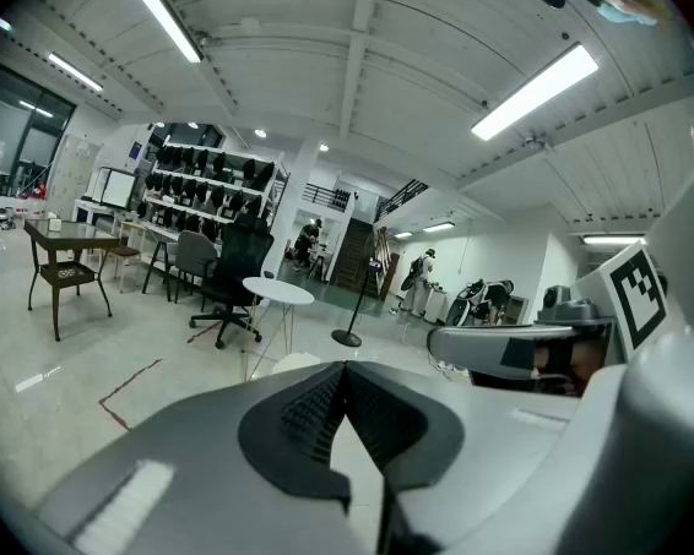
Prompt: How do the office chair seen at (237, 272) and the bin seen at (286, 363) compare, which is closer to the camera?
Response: bin

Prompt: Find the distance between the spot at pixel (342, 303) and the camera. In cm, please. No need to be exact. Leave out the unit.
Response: 309

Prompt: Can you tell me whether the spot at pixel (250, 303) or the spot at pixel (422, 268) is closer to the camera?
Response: spot at pixel (250, 303)

